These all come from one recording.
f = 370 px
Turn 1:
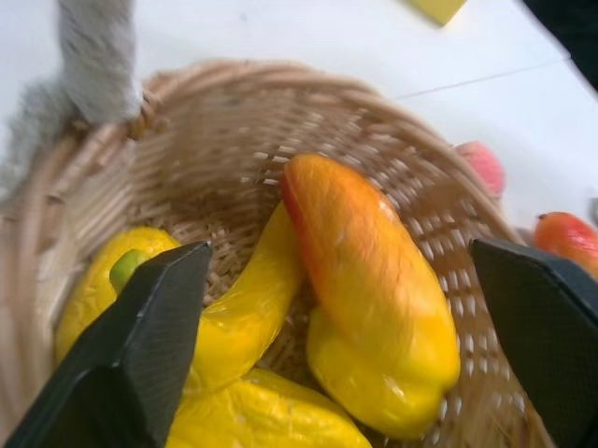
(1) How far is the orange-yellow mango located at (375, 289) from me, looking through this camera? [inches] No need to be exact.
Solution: Looks like 6 inches.
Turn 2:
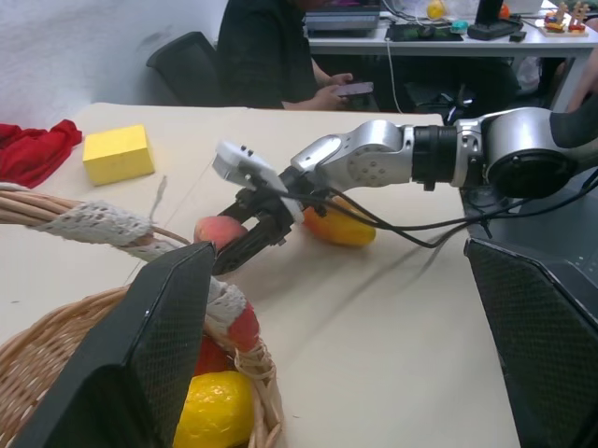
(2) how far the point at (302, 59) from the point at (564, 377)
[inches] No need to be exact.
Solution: It comes to 45 inches.
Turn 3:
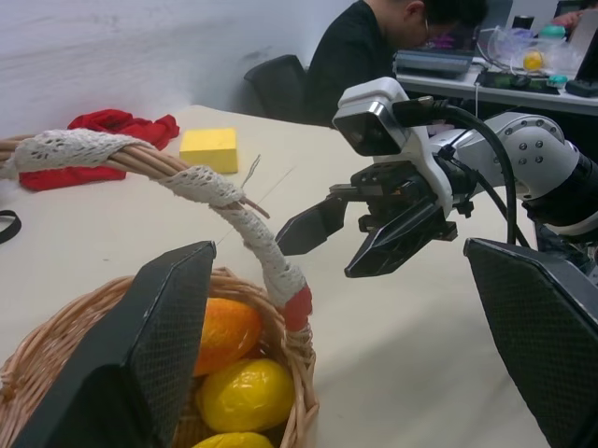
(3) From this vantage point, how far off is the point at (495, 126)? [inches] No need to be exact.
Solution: Around 11 inches.
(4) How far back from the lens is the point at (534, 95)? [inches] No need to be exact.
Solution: 42 inches, roughly.
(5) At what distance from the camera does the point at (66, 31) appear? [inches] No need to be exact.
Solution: It's about 27 inches away.
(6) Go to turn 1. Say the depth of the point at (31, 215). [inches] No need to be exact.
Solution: I'd estimate 4 inches.
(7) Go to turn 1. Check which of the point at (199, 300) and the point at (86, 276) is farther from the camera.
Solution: That would be the point at (86, 276).
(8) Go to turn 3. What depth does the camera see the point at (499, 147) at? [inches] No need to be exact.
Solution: 9 inches, roughly.
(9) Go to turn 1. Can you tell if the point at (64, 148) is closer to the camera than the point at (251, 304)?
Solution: yes
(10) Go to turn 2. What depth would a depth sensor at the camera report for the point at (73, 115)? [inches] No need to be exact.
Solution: 33 inches from the camera.
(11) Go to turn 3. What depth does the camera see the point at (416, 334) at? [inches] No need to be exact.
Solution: That's 14 inches.
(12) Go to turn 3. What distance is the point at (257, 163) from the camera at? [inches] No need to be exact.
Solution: 27 inches.
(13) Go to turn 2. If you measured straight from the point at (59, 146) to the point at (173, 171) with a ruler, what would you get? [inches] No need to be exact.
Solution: 10 inches or so.
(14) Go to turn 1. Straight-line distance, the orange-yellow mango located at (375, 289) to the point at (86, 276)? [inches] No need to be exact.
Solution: Around 4 inches.
